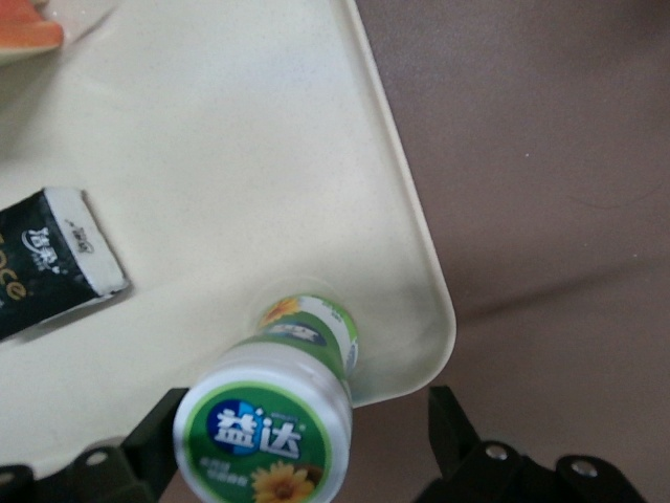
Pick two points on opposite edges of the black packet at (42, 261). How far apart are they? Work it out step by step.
Actual span ~ 5.3 cm
Opposite edges: (18, 202), (64, 313)
Span in the image = sqrt((64 - 18)**2 + (313 - 202)**2) = 120 px
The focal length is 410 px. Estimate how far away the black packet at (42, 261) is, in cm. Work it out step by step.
Distance = focal length * actual span / span in the image = 410 * 5.3 / 120 = 18.1 cm
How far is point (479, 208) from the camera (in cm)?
18.2
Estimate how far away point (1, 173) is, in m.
0.20
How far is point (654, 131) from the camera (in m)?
0.17
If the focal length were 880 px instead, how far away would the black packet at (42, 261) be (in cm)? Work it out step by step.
Distance = focal length * actual span / span in the image = 880 * 5.3 / 120 = 38.9 cm
